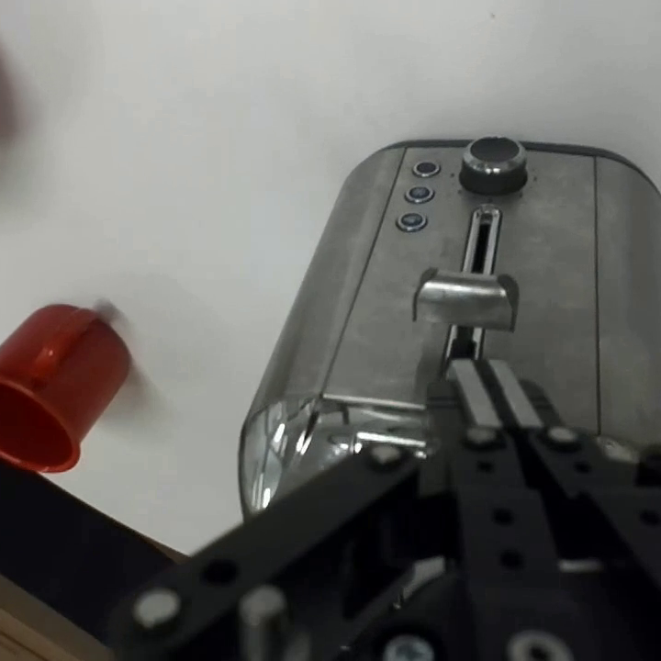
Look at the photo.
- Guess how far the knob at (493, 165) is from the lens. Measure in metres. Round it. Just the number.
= 0.28
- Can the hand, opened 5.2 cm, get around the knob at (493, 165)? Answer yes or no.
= yes
